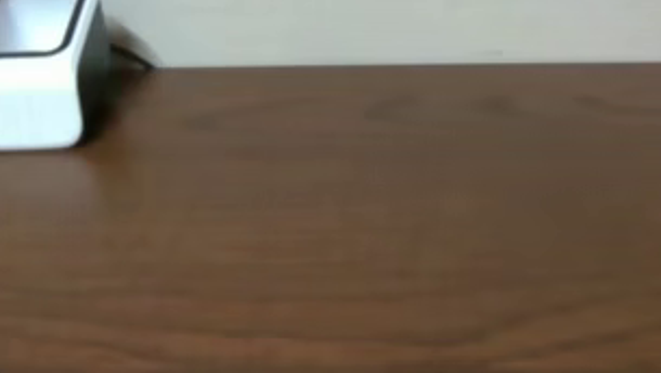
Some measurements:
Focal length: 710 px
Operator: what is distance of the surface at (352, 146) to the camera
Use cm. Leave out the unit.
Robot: 48.9
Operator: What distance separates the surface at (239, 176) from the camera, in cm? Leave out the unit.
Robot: 46.2
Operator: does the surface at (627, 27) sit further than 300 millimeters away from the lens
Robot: yes
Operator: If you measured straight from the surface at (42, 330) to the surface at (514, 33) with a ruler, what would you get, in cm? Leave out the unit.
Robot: 42.9
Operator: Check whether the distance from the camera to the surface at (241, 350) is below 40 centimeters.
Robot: yes
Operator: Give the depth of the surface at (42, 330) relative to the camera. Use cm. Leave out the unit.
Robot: 35.1
